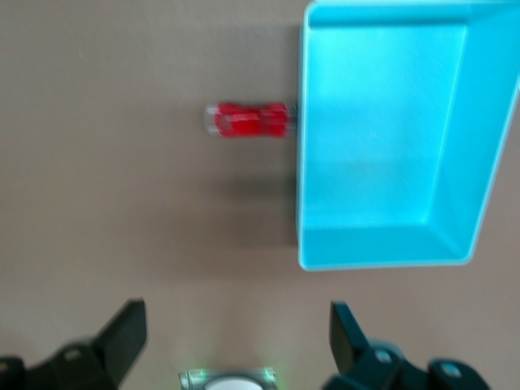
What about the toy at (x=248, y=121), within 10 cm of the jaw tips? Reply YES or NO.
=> NO
